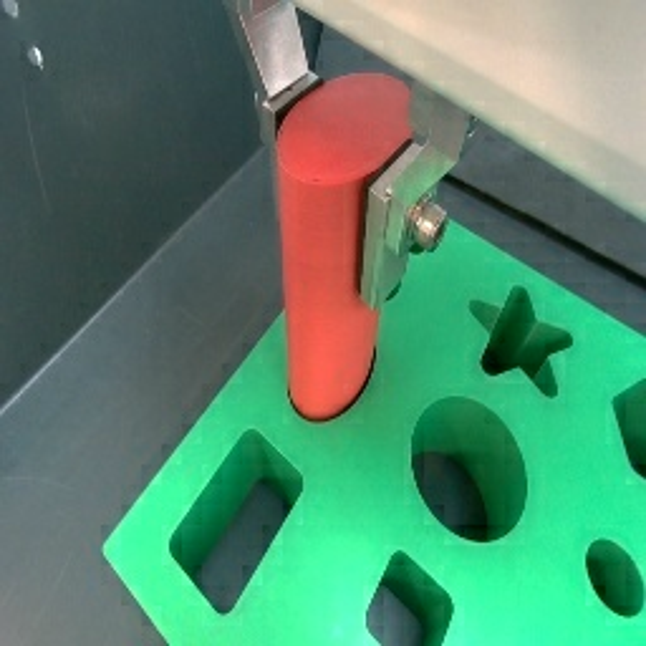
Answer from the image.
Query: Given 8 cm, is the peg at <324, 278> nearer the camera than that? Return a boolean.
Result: false
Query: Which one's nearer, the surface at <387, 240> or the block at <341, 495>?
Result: surface at <387, 240>
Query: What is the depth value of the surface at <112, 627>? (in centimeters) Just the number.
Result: 18.8
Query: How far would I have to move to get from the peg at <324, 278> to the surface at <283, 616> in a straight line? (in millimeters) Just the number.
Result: 98
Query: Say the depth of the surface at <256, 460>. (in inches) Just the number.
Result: 8.1
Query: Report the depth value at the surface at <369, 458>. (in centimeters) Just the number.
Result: 18.0
